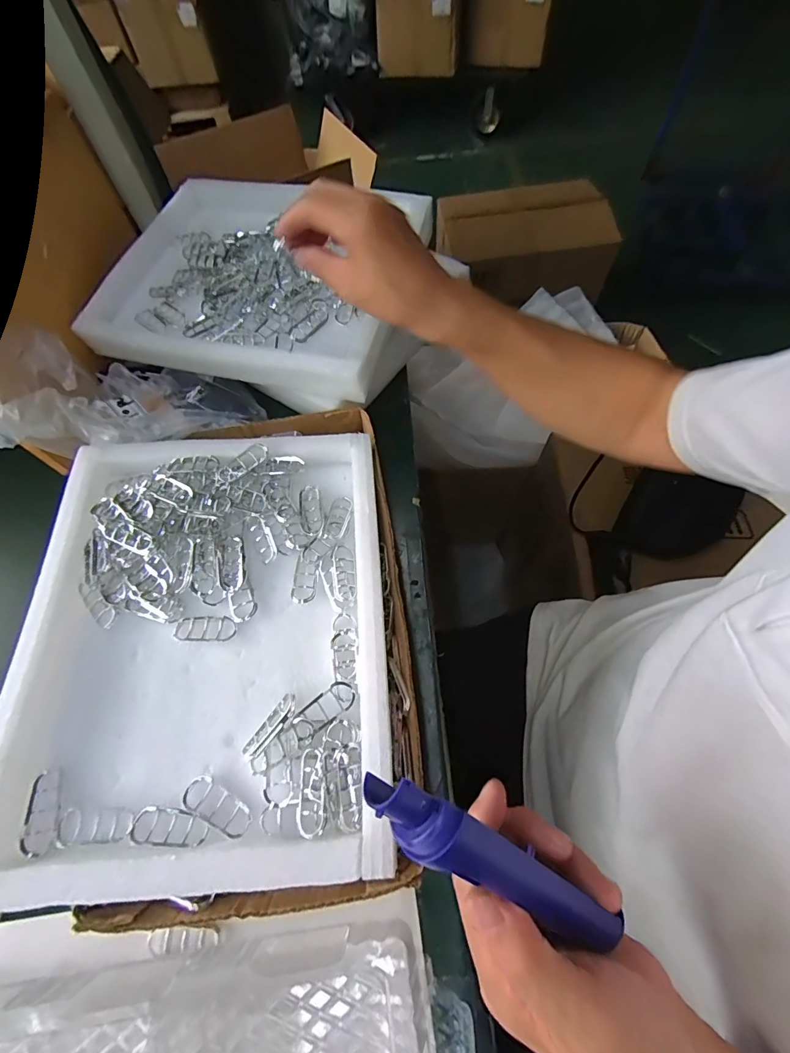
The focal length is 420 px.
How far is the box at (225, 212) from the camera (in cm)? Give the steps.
Opposite edges: (119, 260), (419, 346)
True size ≈ 38.5 cm
Size in the image = √((419 - 119)² + (346 - 260)²) = 312 px
Distance = focal length × true size / size in the image = 420 × 38.5 / 312 = 51.8 cm
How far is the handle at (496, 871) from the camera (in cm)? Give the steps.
Opposite edges: (362, 791), (620, 942)
True size ≈ 13.7 cm
Size in the image = √((620 - 362)² + (942 - 791)²) = 299 px
Distance = focal length × true size / size in the image = 420 × 13.7 / 299 = 19.2 cm
